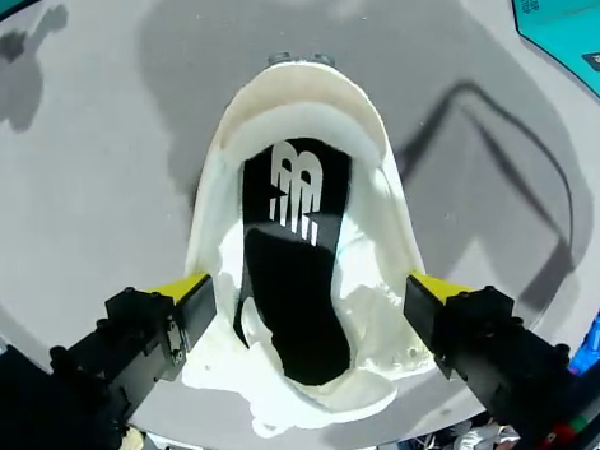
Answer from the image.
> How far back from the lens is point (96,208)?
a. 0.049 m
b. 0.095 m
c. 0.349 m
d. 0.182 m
d
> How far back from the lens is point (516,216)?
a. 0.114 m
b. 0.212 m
b
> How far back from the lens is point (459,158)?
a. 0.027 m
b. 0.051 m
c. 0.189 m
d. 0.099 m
c
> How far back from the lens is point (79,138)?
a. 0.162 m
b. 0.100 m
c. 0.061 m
a
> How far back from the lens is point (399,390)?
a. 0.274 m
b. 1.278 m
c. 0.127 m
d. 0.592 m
a
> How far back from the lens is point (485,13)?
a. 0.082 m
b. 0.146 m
b
